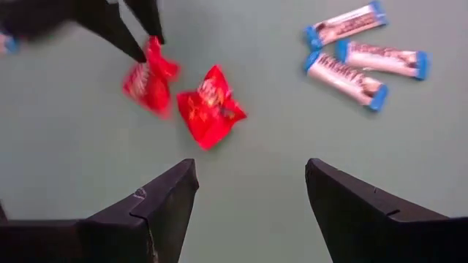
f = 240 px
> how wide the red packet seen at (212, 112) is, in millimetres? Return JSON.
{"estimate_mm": 58}
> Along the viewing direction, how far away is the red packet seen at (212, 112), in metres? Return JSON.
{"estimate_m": 0.245}
